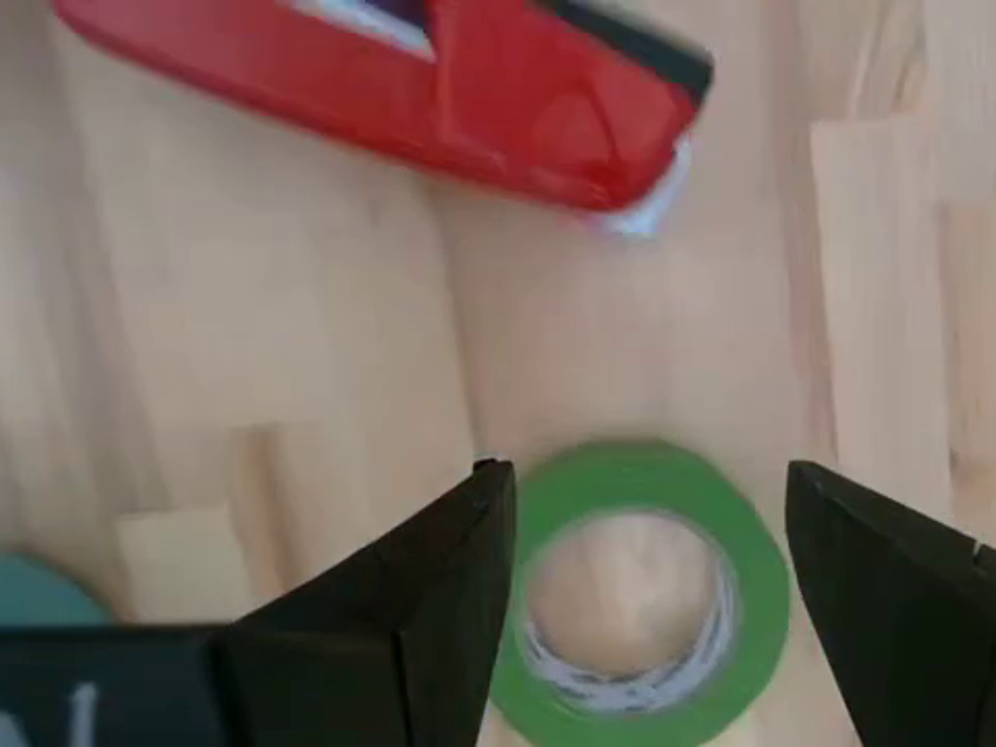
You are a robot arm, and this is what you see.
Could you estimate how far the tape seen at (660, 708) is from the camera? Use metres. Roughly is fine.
0.23

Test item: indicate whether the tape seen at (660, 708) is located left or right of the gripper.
right

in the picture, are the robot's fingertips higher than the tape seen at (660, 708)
yes

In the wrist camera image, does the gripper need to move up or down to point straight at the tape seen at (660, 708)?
down

